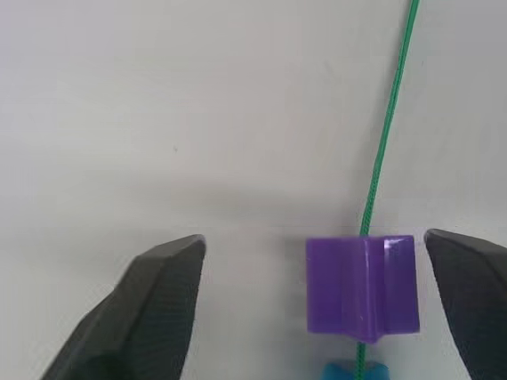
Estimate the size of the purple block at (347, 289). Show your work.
Real size: about 2.8 cm
Opposite edges: (308, 291), (416, 288)
Size in pixels = sqrt((416 - 308)^2 + (291 - 288)^2) = 108 px
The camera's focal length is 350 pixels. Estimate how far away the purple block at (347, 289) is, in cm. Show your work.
Distance = focal length * real size / size in pixels = 350 * 2.8 / 108 = 9.1 cm
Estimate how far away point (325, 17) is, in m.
0.12
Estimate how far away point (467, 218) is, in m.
0.11
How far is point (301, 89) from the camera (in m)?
0.12
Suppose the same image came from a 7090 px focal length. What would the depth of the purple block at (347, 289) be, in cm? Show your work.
Distance = focal length * real size / size in pixels = 7090 * 2.8 / 108 = 183.8 cm
